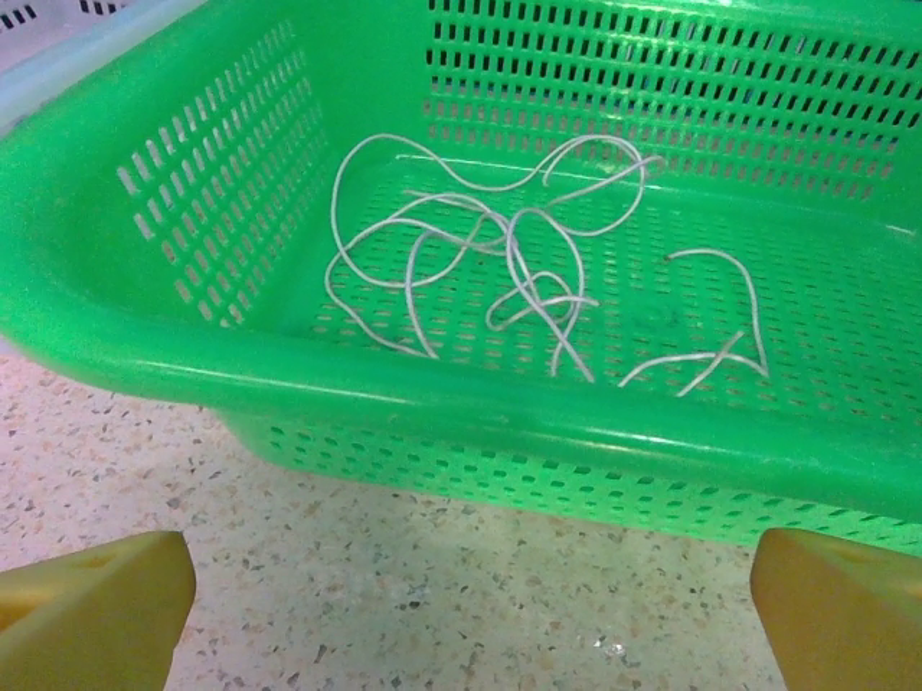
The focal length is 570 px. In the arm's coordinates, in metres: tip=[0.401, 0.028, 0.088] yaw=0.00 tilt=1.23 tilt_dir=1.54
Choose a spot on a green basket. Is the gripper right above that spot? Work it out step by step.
Green basket: at (164, 193)
Where the gripper would land: (446, 682)
Offset right in the picture ~ -0.092 m
Offset up in the picture ~ 0.111 m
Picture right, in the arm's axes = (cos(yaw), sin(yaw)) = (cos(0.00), sin(0.00)) = (1.000, 0.000)
Picture up, in the arm's axes = (-sin(yaw), cos(yaw)) = (0.000, 1.000)
Move = offset right * picture right + offset up * picture up = -0.092 * (1.000, 0.000) + 0.111 * (0.000, 1.000) = (-0.092, 0.111) m
Target = tip + move = (0.401, 0.028) + (-0.092, 0.111) = (0.309, 0.139) m
Length of the move = sqrt((-0.092)**2 + 0.111**2) = 0.144 m
Lined up (within 0.02 m)? 0.144 >= 0.02, so no
